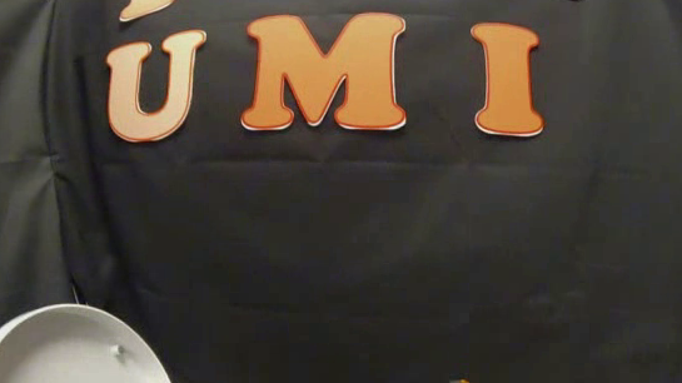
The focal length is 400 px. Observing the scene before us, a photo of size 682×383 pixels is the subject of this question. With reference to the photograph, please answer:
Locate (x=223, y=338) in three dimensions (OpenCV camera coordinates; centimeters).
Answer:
(-36.7, 50.9, 112.3)

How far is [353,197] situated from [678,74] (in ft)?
3.52

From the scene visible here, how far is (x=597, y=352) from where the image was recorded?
0.90 meters

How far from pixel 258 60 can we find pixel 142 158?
1.588ft

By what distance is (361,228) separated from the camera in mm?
1026

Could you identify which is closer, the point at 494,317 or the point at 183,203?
the point at 494,317

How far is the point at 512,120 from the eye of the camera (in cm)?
95.4

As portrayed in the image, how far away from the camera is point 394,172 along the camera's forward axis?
1.01 meters

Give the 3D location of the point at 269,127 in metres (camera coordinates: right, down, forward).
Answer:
(-0.190, -0.198, 1.050)

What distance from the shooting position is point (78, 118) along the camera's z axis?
1146 millimetres

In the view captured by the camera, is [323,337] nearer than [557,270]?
No

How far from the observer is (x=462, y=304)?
985 mm

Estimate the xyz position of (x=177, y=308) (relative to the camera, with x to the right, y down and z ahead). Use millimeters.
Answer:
(-524, 413, 1150)

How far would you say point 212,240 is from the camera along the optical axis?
1102 millimetres

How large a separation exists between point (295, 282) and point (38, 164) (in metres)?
0.95

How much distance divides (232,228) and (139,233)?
0.34 m

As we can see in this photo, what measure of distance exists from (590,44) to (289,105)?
0.87 metres

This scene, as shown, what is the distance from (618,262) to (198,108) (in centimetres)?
127.3

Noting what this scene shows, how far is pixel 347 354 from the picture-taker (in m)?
1.05

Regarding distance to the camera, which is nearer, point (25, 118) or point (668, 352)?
point (668, 352)

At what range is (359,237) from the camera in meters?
1.03
